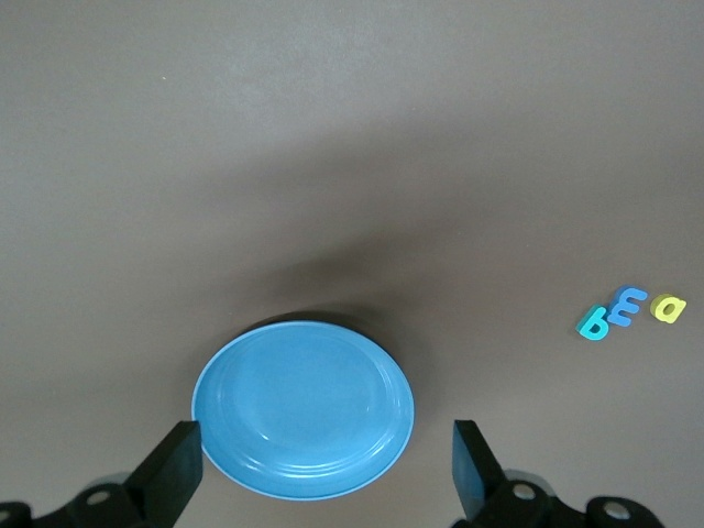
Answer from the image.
Sorting the image centre and the teal letter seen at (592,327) by x ascending, which comes first, the centre or the object?
Answer:
the centre
If you had to nudge the teal letter into the gripper's reach, which direction, right or left, in the camera frame would you nudge it?
Answer:
left
